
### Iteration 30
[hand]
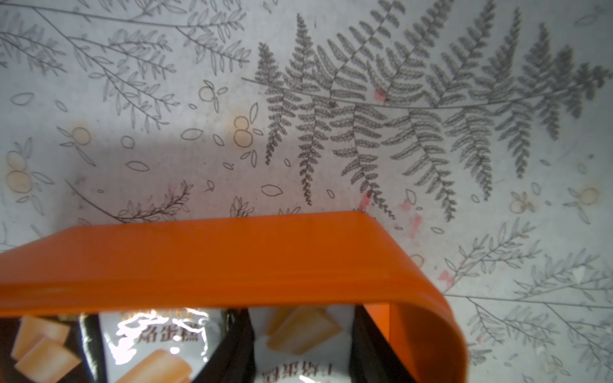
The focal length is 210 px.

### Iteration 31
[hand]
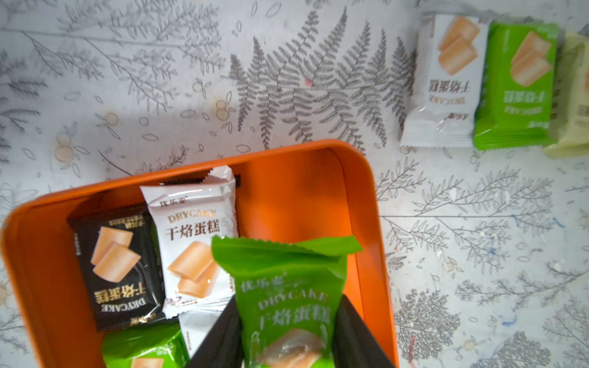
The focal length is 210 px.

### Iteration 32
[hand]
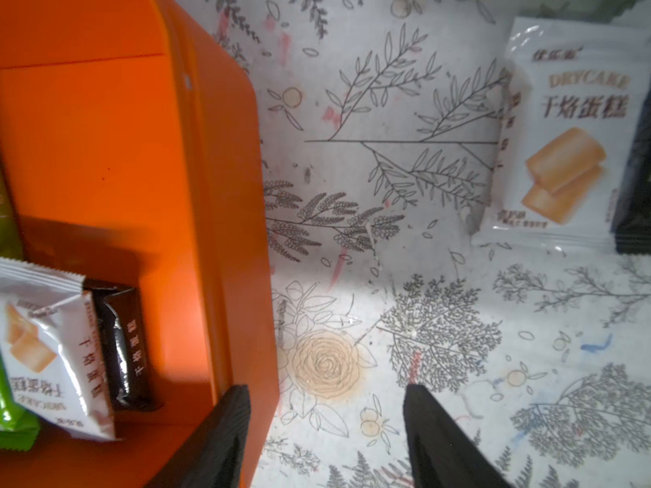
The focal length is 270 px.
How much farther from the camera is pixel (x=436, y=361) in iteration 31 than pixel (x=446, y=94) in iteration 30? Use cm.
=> 9 centimetres

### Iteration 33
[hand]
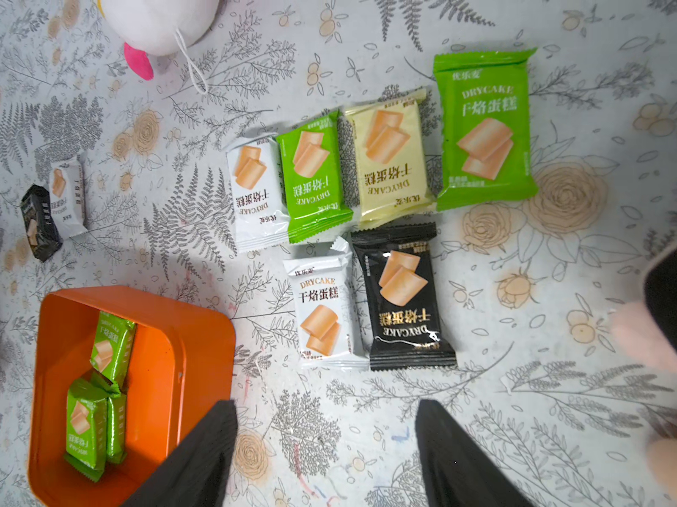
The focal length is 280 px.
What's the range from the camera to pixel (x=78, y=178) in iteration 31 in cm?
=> ~15 centimetres
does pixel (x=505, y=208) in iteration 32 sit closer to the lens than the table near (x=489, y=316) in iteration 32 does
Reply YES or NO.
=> YES
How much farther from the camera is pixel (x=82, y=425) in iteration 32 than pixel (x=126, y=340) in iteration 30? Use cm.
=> 4 centimetres
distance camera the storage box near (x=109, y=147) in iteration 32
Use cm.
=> ~13 centimetres
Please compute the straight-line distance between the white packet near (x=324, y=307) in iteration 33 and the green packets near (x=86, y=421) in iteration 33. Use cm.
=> ~27 centimetres
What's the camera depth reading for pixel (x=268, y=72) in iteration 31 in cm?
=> ~15 centimetres
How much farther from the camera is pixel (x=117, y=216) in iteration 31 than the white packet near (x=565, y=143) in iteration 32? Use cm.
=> 2 centimetres
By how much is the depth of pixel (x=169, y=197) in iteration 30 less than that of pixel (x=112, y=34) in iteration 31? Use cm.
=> 3 centimetres
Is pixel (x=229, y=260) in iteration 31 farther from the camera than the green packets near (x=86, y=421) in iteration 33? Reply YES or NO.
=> NO
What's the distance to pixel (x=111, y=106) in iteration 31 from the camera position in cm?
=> ~15 centimetres
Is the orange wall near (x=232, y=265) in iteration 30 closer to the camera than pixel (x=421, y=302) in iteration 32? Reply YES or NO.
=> YES
